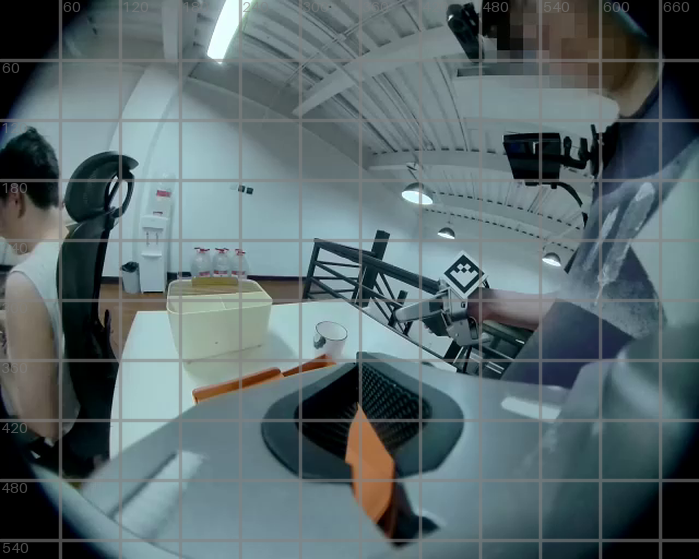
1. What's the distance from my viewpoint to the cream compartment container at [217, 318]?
Approximately 0.25 metres
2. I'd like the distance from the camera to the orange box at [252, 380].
Approximately 0.20 metres
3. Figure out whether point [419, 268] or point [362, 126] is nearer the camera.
Point [362, 126]
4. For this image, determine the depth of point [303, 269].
Approximately 3.22 metres
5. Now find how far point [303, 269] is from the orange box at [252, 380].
Approximately 3.14 metres
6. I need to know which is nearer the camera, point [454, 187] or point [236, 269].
Point [236, 269]
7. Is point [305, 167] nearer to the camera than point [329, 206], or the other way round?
Point [305, 167]
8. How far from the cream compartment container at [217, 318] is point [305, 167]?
Approximately 3.16 metres
